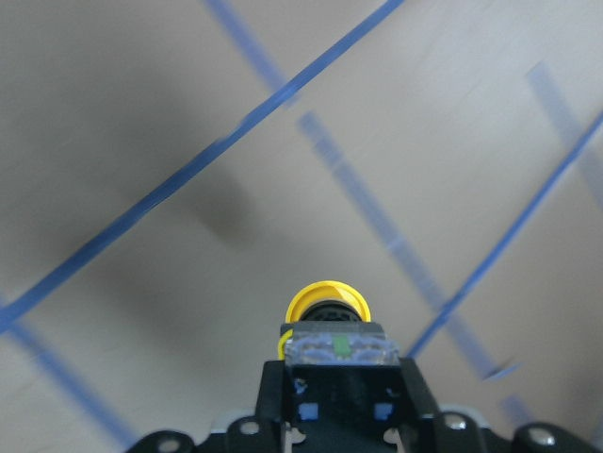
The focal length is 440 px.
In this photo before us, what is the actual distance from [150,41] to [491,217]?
0.31 meters

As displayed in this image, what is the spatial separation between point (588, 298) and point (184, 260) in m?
0.38

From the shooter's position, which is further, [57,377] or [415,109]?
[415,109]

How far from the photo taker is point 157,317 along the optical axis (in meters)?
0.31

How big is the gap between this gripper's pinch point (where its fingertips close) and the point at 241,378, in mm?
195

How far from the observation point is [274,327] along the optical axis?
336 millimetres

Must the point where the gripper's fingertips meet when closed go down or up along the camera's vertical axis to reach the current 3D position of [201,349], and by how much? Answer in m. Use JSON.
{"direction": "down", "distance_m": 0.032}

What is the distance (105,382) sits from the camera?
30.2 cm

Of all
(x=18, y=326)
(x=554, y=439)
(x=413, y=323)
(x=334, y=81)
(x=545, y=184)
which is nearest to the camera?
(x=554, y=439)

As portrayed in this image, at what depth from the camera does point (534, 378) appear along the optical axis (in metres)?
0.40

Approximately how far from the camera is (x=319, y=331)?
150 millimetres

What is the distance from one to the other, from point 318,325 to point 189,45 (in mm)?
247

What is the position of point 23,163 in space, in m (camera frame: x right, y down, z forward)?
(-0.185, -0.042, 0.286)

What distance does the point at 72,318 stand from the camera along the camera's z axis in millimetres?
294

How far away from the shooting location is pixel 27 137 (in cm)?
28.8

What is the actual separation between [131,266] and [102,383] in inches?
3.27

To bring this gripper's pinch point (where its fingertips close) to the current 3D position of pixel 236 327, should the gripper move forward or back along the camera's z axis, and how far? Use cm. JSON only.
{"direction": "forward", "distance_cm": 16.7}

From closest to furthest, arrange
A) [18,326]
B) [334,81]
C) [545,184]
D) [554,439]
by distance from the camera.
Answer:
[554,439]
[18,326]
[334,81]
[545,184]

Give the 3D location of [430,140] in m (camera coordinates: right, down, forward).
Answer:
(0.105, -0.073, 0.363)

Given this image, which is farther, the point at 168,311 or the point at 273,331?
the point at 273,331

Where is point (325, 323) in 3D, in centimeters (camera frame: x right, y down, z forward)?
(0.8, 3.4, 15.8)

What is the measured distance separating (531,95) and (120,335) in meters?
0.41

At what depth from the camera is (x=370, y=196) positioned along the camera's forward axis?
1.151ft

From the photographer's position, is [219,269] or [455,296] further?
[455,296]

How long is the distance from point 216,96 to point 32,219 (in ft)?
0.49

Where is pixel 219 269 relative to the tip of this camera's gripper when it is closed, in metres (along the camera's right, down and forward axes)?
(-0.074, -0.027, 0.158)

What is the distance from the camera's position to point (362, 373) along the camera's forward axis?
0.440ft
